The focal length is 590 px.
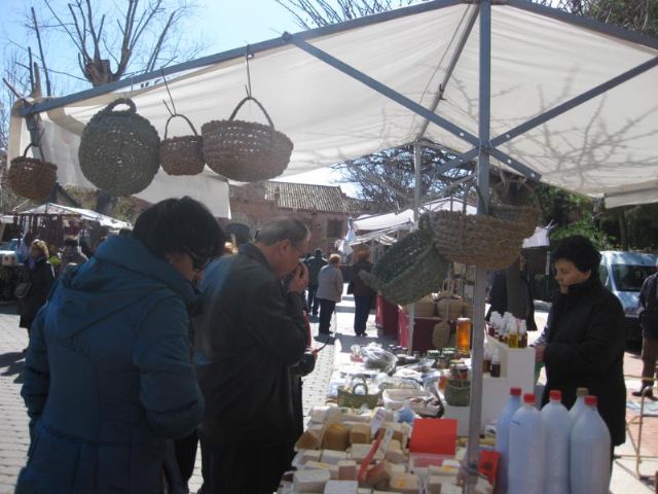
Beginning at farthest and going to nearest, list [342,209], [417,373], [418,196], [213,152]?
1. [342,209]
2. [418,196]
3. [417,373]
4. [213,152]

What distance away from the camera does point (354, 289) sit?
1222 cm

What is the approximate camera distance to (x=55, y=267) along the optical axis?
1266cm

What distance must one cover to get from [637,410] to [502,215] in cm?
553

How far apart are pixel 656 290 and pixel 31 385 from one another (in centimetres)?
759

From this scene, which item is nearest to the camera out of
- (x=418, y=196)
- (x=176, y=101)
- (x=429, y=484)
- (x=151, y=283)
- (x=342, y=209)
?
(x=151, y=283)

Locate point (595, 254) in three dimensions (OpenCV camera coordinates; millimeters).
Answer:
(1343, 39, 2961)

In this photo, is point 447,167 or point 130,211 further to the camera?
point 130,211

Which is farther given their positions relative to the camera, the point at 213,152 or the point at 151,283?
the point at 213,152

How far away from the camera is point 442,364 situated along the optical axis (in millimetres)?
4750

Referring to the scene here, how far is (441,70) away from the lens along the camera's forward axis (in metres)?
4.36

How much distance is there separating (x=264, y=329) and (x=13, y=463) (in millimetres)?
3362

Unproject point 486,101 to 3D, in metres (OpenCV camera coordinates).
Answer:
(0.63, -0.58, 2.36)

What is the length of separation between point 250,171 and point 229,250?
267cm

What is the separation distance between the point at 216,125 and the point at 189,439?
2053 millimetres

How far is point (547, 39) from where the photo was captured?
3248 mm

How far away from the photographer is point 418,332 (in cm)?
818

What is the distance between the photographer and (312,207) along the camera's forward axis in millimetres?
50812

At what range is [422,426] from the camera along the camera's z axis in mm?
2732

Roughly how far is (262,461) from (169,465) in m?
0.78

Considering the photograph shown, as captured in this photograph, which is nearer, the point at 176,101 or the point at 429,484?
the point at 429,484

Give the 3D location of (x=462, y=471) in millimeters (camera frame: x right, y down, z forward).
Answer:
(499, 841, 2203)

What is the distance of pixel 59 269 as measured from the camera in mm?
12102
